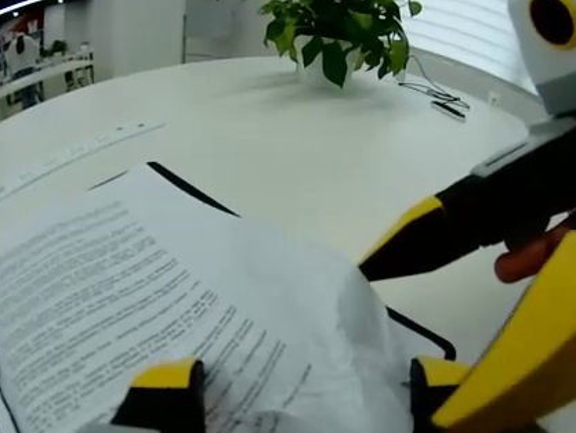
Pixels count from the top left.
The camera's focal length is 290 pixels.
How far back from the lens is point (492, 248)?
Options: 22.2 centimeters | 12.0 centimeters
22.2 centimeters
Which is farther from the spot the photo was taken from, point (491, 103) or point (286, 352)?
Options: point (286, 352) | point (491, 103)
point (491, 103)
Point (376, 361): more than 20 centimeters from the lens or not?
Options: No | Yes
No
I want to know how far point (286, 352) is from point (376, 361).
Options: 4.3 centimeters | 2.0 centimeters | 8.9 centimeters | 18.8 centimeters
4.3 centimeters
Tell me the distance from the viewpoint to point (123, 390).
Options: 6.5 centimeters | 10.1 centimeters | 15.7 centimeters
10.1 centimeters
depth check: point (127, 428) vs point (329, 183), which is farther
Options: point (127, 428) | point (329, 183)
point (329, 183)
